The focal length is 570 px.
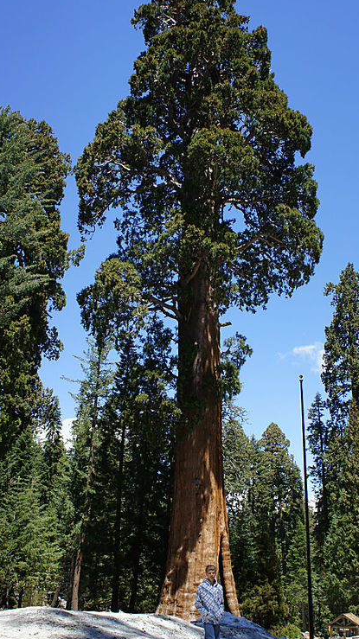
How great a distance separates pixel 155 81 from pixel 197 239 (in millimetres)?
5119

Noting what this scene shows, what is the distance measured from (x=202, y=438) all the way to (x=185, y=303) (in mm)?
3619

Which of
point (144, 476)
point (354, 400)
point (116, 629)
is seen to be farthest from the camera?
point (354, 400)

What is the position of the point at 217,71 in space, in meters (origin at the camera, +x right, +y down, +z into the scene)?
(1.06, -6.92, 15.97)

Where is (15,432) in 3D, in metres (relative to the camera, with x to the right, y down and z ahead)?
(-4.41, 3.04, 15.43)

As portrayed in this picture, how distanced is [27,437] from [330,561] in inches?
615

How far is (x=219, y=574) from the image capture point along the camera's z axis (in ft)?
42.1

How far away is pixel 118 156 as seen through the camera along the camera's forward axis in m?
15.8

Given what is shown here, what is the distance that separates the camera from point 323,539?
1315 inches

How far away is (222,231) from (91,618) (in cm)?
873

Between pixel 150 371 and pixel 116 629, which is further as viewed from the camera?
pixel 150 371

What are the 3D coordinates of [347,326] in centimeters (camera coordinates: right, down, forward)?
(970, 40, 3278)

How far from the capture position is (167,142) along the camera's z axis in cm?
1591

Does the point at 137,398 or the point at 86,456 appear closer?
the point at 137,398

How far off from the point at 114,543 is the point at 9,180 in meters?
15.0

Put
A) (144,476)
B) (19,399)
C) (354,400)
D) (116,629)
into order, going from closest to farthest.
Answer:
(116,629)
(19,399)
(144,476)
(354,400)

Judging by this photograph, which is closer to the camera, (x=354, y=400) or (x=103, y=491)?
(x=103, y=491)

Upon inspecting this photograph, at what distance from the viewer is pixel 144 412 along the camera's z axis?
1348 cm

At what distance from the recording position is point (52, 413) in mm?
23145

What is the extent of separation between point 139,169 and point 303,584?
108ft

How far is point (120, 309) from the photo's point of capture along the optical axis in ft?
44.8

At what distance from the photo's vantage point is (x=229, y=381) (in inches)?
550

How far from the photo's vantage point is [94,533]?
78.5 ft
